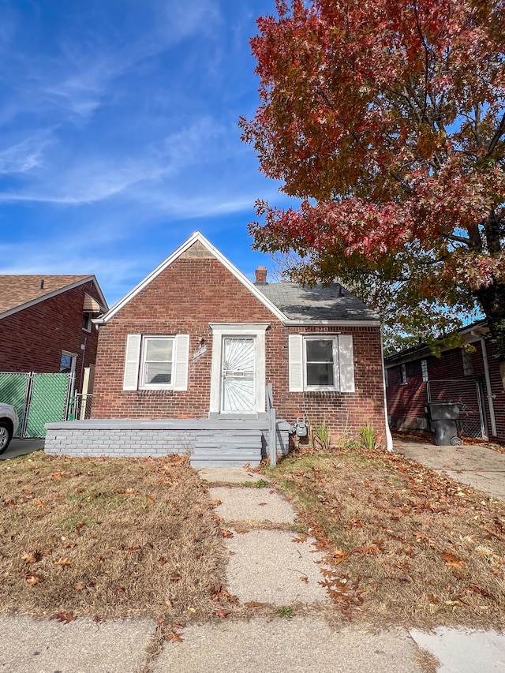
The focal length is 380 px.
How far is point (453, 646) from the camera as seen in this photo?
2498 mm

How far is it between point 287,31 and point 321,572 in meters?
9.40

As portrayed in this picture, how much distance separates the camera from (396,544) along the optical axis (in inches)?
155

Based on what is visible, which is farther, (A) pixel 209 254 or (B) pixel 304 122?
(A) pixel 209 254

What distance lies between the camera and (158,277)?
1087cm

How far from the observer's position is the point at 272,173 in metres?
9.65

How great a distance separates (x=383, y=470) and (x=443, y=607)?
4.89m

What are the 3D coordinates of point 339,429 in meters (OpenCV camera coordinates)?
(2.31, 2.46, 9.97)

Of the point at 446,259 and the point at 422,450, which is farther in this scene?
the point at 422,450

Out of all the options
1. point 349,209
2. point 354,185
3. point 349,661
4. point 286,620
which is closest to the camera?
point 349,661

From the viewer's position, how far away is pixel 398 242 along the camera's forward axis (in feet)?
23.4

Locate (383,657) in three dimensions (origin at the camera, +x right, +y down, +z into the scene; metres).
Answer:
(0.83, 2.03, 2.39)

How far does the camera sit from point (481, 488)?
20.9 feet

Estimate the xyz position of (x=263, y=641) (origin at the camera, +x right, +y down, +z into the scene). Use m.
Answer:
(0.07, 2.05, 2.52)

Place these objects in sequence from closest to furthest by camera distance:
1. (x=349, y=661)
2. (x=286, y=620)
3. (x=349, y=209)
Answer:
(x=349, y=661)
(x=286, y=620)
(x=349, y=209)

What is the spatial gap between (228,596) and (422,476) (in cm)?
533

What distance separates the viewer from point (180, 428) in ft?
28.0

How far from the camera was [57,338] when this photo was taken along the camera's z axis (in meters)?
16.5

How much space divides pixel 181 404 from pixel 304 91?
775 centimetres

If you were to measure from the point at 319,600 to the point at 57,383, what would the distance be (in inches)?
427

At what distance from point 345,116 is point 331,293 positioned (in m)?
6.29

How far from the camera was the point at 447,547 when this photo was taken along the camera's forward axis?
3.92m

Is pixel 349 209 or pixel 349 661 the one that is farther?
pixel 349 209
